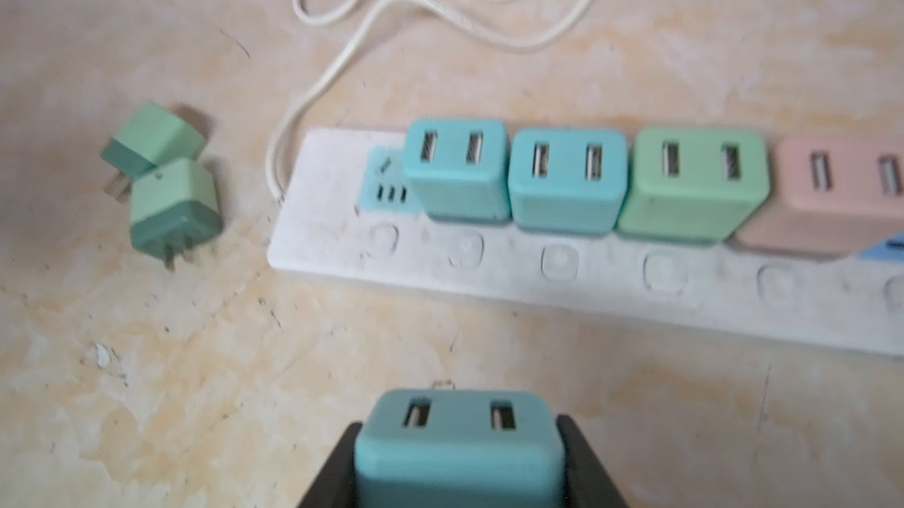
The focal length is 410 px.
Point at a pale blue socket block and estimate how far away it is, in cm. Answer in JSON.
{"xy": [458, 183], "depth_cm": 15.3}
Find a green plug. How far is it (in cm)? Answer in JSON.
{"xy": [174, 221], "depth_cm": 23.0}
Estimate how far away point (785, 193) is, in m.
0.128
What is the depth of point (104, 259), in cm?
26.3
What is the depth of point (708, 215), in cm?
14.3
